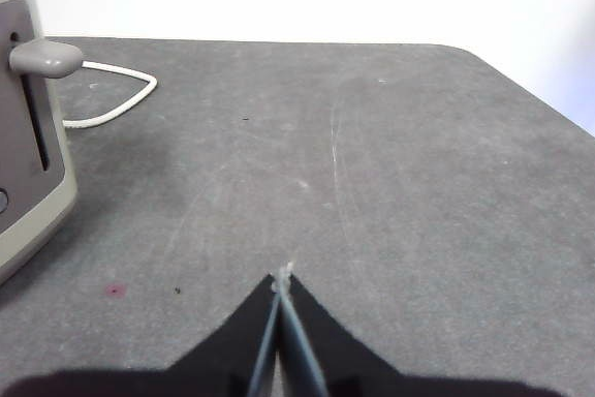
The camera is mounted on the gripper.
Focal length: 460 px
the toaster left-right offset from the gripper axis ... left: 15.0 centimeters
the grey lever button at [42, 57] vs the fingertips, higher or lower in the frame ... higher
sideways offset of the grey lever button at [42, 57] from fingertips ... left: 12.2 centimeters
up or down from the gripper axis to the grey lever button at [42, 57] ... up
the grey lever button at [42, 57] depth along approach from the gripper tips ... 12.7 centimeters
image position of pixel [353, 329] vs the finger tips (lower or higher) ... lower
